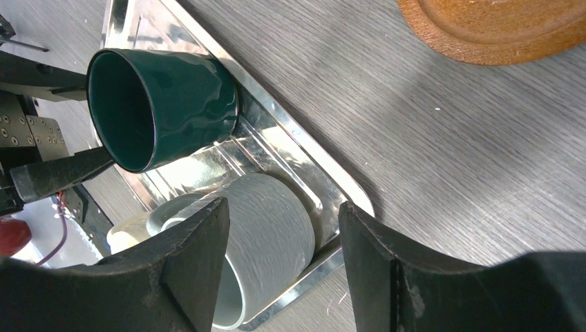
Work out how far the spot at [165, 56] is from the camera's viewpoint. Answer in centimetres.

approx. 21.1 cm

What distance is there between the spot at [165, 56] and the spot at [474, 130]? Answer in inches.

approx. 8.1 in

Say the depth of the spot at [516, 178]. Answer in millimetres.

approx. 163 mm

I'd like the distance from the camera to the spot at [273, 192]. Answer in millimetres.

approx. 240 mm

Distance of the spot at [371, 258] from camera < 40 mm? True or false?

false

